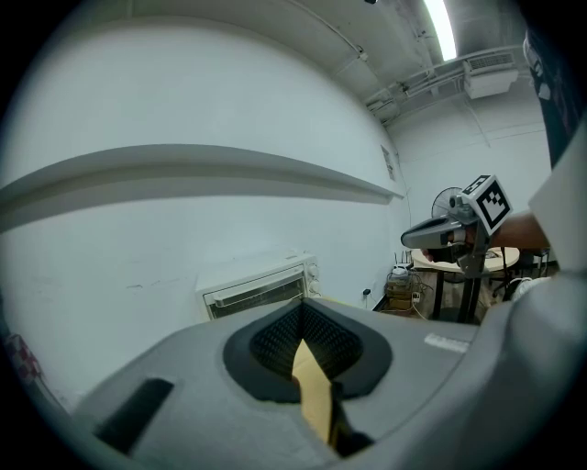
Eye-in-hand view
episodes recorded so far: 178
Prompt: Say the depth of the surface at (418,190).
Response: 194.5 centimetres

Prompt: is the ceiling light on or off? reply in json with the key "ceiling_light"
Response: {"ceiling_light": "on"}

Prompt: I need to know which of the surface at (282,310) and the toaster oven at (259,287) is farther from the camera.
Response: the toaster oven at (259,287)

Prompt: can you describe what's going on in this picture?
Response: it's a fisheye view from a gripper in a plain white-walled room, with a small white oven by the wall ahead. on the right, someone's arm is next to a grey device with a black and white marker cube on it. a fan and a round table are further back.

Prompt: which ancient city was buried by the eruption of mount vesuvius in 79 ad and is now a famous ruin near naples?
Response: pompeii

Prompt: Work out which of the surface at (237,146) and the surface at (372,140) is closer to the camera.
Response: the surface at (237,146)

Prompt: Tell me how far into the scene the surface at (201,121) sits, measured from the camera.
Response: 39.2 centimetres

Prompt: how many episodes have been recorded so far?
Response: 178 episodes have been recorded so far.

